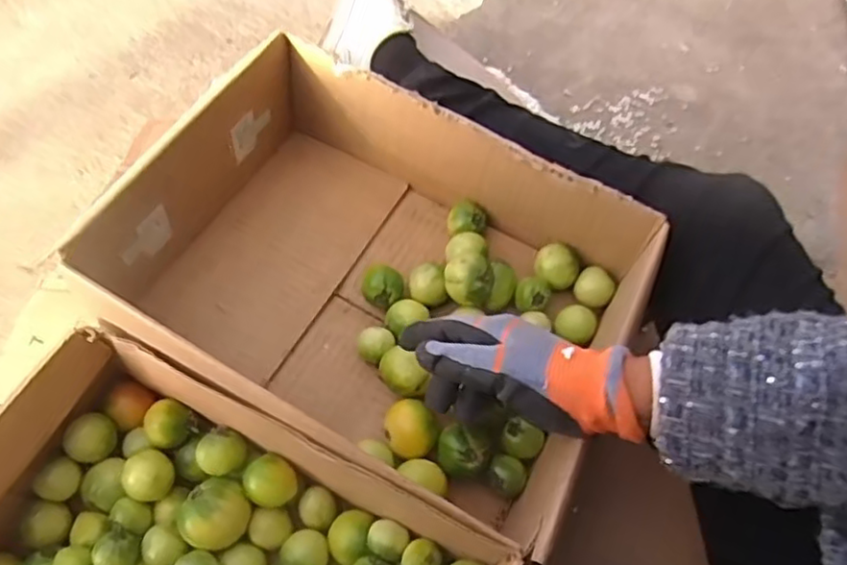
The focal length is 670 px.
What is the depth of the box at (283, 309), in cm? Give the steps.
Opposite edges: (65, 239), (566, 507)
True size ~ 45.4 cm
Size in pixels = sqrt((566 - 65)**2 + (507 - 239)**2) = 568 px
Distance = focal length * true size / size in pixels = 670 * 45.4 / 568 = 53.6 cm
